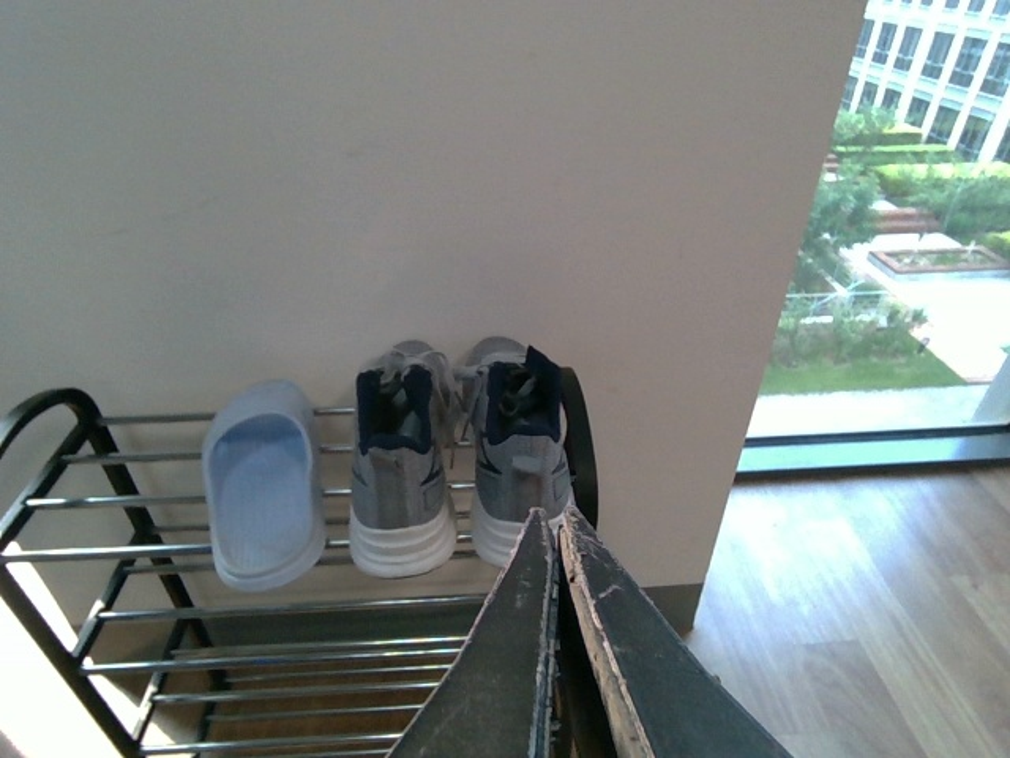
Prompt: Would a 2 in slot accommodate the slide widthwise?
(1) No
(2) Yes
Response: (1)

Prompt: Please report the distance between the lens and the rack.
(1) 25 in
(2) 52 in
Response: (1)

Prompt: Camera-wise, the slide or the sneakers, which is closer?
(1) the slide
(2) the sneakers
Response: (2)

